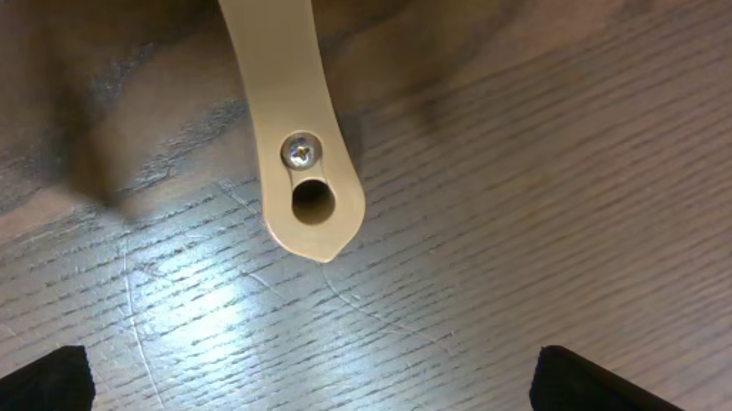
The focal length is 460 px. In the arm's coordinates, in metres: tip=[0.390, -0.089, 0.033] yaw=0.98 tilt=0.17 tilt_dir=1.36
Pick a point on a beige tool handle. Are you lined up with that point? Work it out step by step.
Beige tool handle: at (314, 204)
Where the gripper would land: (284, 281)
Gap right in the image ~ 0.006 m
Gap up in the image ~ 0.028 m
Image right, in the arm's axes = (cos(yaw), sin(yaw)) = (cos(0.98), sin(0.98)) = (0.557, 0.830)
Image up, in the arm's axes = (-sin(yaw), cos(yaw)) = (-0.830, 0.557)
Move = gap right * image right + gap up * image up = 0.006 * (0.557, 0.830) + 0.028 * (-0.830, 0.557) = (-0.020, 0.021) m
Target = tip + move = (0.390, -0.089) + (-0.020, 0.021) = (0.370, -0.068) m
Length of the move = sqrt((-0.020)**2 + 0.021**2) = 0.029 m
Lined up (within 0.02 m)? 0.029 >= 0.02, so no
